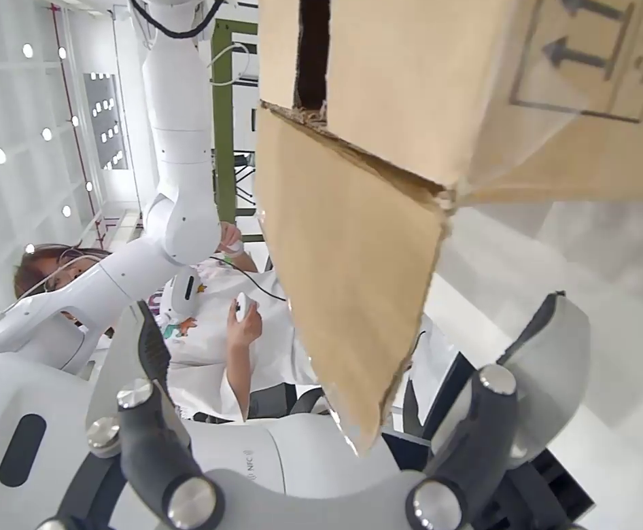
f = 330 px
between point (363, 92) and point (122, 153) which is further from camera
point (122, 153)
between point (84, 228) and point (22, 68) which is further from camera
point (84, 228)
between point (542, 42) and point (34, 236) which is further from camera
point (34, 236)
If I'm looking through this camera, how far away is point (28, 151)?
5.25 m
